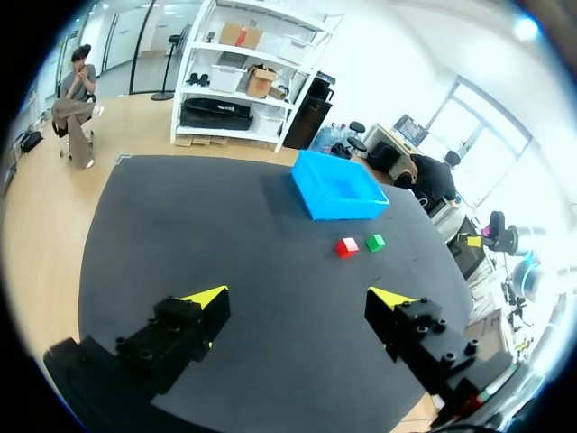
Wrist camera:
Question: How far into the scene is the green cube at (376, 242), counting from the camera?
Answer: around 0.41 meters

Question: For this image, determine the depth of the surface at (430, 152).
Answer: around 2.73 meters

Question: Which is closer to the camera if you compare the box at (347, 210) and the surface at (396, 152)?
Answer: the box at (347, 210)

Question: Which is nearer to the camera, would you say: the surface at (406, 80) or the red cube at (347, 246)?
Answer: the red cube at (347, 246)

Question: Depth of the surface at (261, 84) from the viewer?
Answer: around 1.24 meters

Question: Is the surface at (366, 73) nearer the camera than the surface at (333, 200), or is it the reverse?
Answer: the surface at (333, 200)

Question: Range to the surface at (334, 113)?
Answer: around 2.11 meters

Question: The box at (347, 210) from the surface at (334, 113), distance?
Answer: around 2.19 meters

